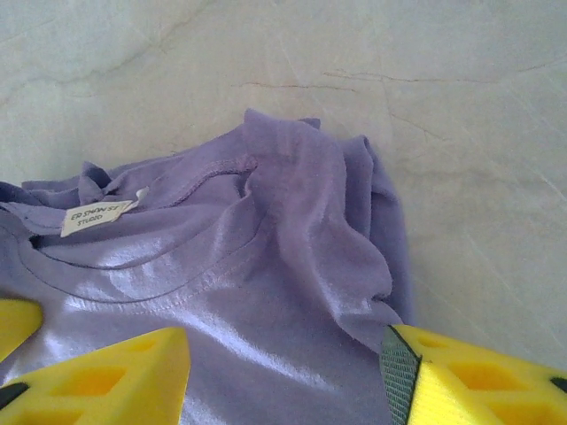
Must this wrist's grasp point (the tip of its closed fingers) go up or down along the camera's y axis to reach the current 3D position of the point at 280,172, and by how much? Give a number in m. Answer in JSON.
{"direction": "up", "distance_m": 0.052}

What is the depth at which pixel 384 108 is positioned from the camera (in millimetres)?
156

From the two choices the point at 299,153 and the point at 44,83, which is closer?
the point at 299,153

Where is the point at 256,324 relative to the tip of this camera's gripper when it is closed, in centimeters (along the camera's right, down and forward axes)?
(-1.1, 1.0, 4.8)

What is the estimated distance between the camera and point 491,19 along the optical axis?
0.14m

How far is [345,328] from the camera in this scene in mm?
122

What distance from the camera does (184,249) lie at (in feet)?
0.50

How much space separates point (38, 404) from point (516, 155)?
0.16m

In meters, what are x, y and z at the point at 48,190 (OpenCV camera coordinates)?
(-0.146, -0.015, 0.218)

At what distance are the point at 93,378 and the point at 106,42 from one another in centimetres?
24.9

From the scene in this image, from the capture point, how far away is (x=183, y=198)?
16.1 centimetres

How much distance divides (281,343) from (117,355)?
2.96 inches

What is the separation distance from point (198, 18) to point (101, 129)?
4.12 inches

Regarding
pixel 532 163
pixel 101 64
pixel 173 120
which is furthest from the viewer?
pixel 101 64

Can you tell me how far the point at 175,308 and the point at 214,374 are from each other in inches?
1.31

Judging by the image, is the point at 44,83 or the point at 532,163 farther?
the point at 44,83

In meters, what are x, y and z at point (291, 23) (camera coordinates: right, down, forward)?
(0.006, -0.098, 0.179)

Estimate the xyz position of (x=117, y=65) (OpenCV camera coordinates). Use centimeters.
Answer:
(-11.3, -10.4, 24.0)

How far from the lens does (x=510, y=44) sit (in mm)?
134

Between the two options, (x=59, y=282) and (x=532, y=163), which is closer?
(x=532, y=163)

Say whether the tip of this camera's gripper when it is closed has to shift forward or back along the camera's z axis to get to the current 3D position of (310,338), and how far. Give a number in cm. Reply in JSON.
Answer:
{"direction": "forward", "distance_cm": 4.3}

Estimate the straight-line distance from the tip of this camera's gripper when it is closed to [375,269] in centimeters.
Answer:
4.7

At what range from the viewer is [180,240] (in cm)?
15.4

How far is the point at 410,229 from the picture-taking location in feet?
0.49

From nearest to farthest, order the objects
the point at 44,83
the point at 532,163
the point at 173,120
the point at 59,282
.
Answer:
1. the point at 532,163
2. the point at 59,282
3. the point at 173,120
4. the point at 44,83

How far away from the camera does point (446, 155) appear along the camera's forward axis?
14.3 centimetres

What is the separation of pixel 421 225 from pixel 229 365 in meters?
0.10
